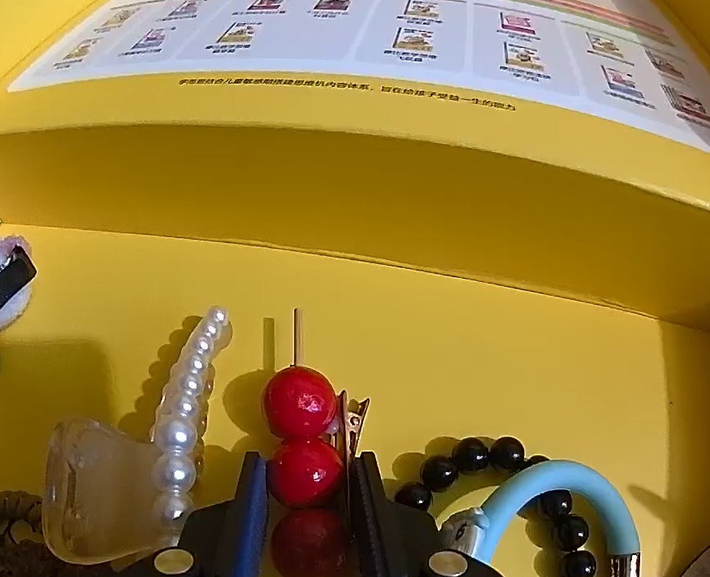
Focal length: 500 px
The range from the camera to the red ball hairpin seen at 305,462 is 11.3 centimeters.
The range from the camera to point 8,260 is 14.3 centimeters.
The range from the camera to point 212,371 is 14.1 centimeters.
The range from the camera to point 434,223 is 14.3 centimeters.
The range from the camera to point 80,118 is 13.7 centimeters.
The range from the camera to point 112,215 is 17.0 centimeters.
